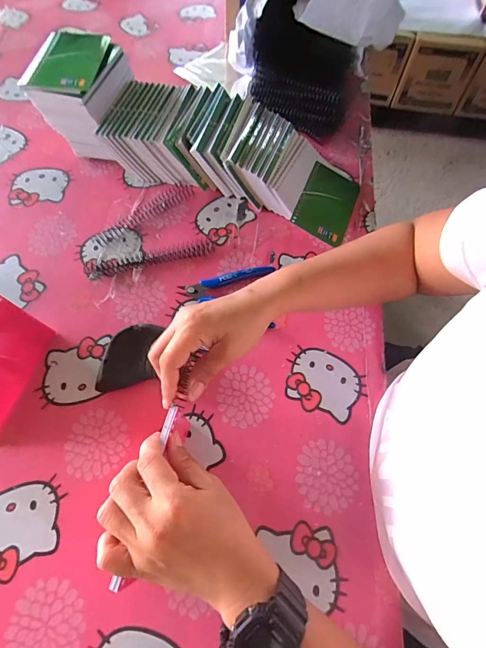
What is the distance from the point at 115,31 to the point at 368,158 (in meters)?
0.57

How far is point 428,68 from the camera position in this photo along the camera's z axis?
1.57 m

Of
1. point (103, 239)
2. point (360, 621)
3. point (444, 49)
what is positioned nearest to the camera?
point (360, 621)

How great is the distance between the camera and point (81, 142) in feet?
1.62

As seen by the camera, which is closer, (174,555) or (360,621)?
(174,555)

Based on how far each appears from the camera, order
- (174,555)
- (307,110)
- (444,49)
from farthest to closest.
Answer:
(444,49) → (307,110) → (174,555)

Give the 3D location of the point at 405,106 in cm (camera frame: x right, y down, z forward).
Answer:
(81.6, -109.5, 172.2)

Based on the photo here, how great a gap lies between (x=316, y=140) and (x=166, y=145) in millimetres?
245

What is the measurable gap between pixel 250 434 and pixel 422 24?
212.4 centimetres

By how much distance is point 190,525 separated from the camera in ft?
0.75

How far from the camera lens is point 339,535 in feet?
1.06

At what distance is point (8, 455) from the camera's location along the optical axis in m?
0.34

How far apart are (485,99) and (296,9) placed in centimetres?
173.0

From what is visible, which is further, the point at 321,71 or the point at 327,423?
the point at 321,71

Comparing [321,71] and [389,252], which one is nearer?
[389,252]

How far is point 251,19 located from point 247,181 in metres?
0.31

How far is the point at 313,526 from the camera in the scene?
0.33 m

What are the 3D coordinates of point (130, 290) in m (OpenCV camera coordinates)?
(-0.140, -0.042, 0.429)

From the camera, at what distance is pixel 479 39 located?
1.54 meters

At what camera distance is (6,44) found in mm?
660

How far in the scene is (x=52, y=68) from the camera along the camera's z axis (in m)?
0.45

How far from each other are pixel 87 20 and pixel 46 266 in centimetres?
58.9

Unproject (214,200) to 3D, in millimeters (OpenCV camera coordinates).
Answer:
(-41, -180, 498)
